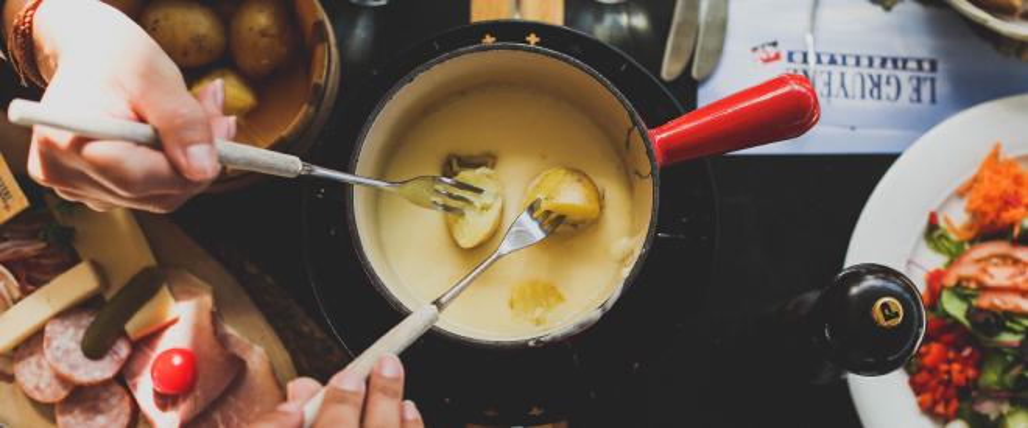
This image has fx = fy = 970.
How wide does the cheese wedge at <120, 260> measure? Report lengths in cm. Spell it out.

four centimetres

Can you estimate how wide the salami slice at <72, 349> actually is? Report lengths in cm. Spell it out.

five centimetres

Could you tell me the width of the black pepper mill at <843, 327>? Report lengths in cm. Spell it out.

six centimetres

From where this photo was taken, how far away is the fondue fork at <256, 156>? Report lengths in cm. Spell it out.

fifty centimetres

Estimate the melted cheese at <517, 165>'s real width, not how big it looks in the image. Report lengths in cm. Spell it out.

sixteen centimetres

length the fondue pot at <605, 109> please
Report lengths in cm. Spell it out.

twenty-eight centimetres

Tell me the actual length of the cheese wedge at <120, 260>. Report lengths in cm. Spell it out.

ten centimetres

